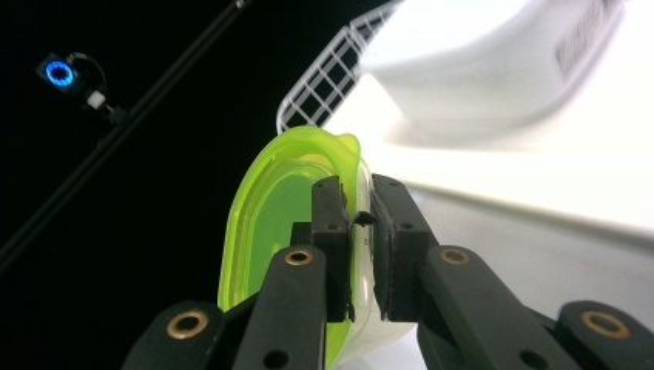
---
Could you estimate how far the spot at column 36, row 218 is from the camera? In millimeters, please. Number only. 994
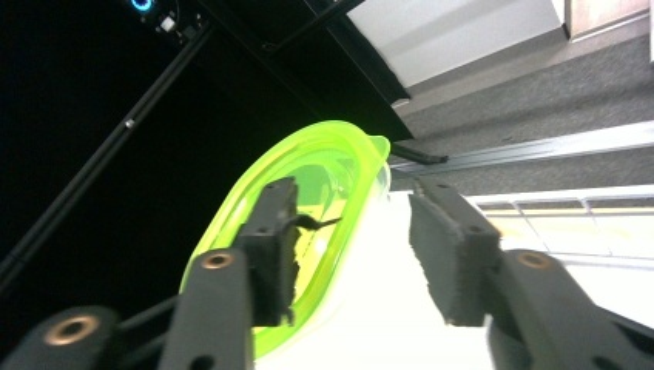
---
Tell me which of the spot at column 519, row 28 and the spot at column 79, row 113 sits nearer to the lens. spot at column 79, row 113
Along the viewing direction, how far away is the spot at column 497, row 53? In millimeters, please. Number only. 1609
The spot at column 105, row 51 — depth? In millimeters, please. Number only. 1083
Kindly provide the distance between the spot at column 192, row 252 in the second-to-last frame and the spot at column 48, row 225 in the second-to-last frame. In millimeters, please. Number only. 426
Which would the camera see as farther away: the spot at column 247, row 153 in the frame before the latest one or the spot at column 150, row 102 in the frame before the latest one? spot at column 247, row 153 in the frame before the latest one
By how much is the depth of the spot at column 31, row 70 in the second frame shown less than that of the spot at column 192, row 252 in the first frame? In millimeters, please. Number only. 250
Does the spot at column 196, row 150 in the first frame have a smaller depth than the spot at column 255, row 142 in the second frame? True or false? True
